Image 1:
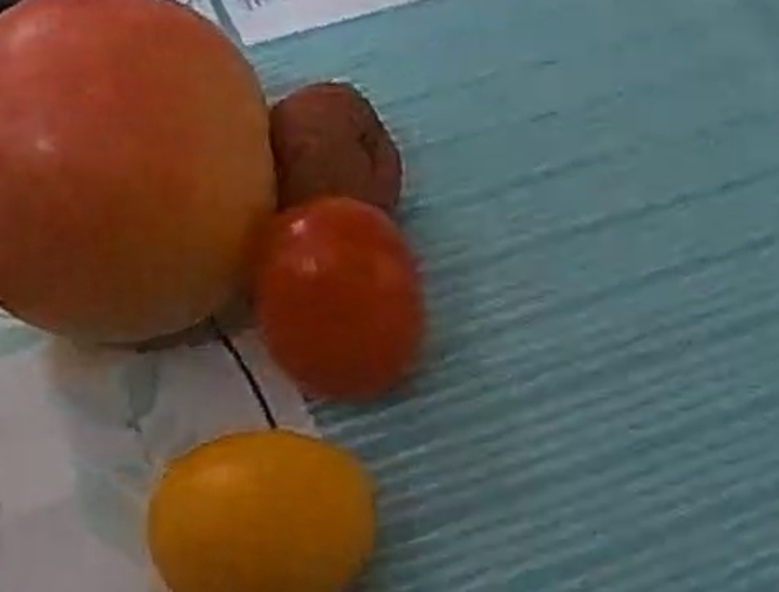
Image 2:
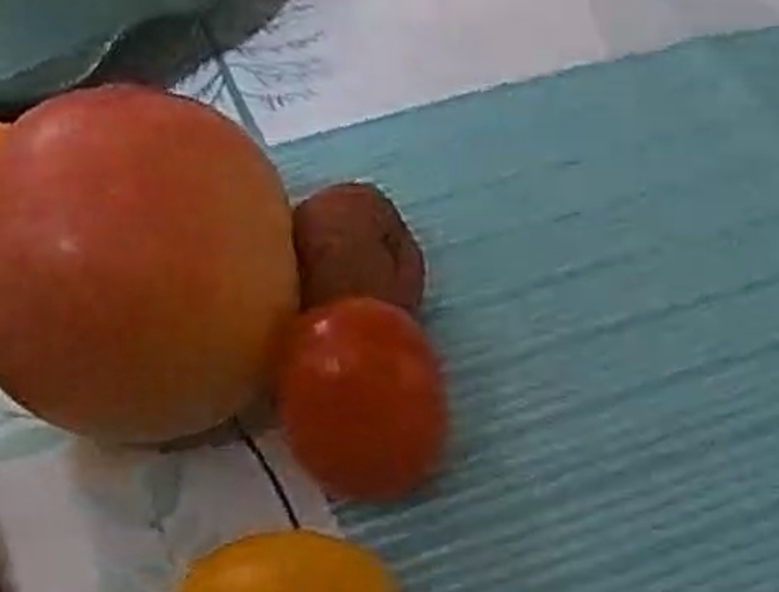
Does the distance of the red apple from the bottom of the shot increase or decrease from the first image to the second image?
decrease

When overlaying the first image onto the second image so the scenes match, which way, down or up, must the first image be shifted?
down

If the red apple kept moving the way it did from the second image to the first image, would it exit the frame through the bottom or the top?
the top

